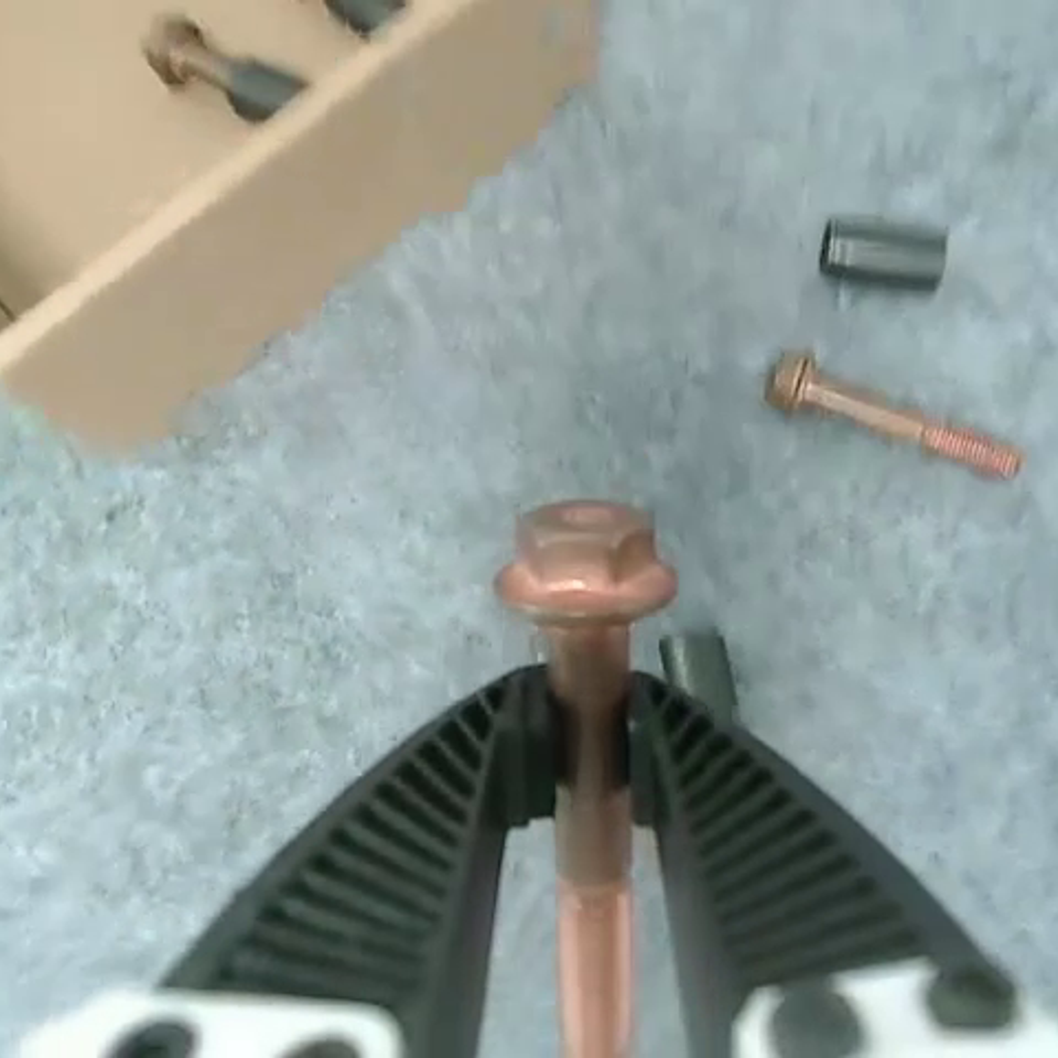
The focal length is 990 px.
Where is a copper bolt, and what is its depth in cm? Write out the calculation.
Location: (799, 386)
Opposite edges: (772, 370), (1004, 477)
Size in pixels = √((1004 - 772)² + (477 - 370)²) = 255 px
Actual size ≈ 7.4 cm
Depth = focal length · actual size / size in pixels = 990 · 7.4 / 255 = 28.7 cm
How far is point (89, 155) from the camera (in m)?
0.310
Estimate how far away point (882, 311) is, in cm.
30.2
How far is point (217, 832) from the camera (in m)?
0.270
